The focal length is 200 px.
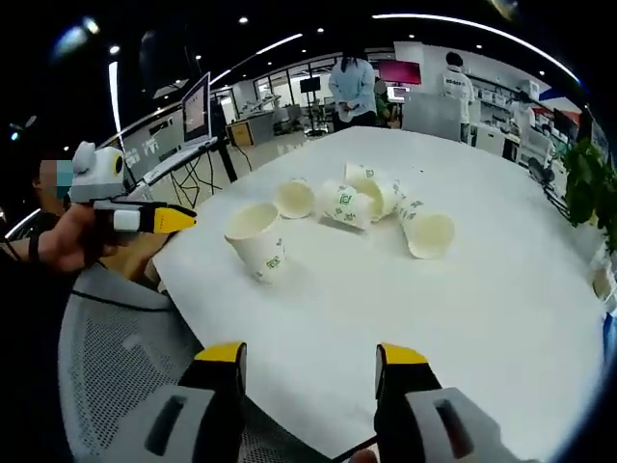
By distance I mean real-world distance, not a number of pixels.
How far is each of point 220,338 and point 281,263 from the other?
0.126m

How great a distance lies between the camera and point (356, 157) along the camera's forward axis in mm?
597

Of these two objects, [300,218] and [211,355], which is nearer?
[211,355]

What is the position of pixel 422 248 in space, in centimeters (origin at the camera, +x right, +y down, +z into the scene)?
(16.0, 0.4, 25.6)

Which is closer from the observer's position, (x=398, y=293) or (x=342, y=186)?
(x=398, y=293)

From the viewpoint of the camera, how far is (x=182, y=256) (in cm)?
35.6

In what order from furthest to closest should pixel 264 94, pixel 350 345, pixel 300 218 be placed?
pixel 264 94, pixel 300 218, pixel 350 345

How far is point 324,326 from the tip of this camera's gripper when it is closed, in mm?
93

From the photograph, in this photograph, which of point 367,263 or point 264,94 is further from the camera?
point 264,94

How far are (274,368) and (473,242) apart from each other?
35.1 centimetres

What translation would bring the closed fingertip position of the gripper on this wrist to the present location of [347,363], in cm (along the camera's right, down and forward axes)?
(2.6, 6.3, 5.0)

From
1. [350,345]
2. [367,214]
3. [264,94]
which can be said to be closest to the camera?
[350,345]

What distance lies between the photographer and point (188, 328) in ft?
0.800

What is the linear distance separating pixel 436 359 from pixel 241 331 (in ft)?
0.738

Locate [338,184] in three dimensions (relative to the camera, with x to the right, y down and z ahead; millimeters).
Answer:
(47, -99, 317)

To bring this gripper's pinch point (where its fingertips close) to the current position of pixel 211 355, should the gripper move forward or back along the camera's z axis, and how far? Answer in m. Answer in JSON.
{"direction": "back", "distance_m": 0.041}

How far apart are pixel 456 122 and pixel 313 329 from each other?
61.65 inches

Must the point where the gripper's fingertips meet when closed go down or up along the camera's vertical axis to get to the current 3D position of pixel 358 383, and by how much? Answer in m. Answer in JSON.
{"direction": "down", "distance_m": 0.077}

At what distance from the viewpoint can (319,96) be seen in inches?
158.45

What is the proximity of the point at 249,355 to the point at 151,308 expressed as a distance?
0.172 metres

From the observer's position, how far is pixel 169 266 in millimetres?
338

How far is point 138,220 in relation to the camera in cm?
15.9

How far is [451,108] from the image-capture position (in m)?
0.905

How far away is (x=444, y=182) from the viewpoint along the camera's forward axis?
41.8 cm

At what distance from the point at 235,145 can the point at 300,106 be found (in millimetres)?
1973

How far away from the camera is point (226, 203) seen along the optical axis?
0.496 m

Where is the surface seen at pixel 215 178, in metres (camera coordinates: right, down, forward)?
(-1.553, -1.100, 2.943)
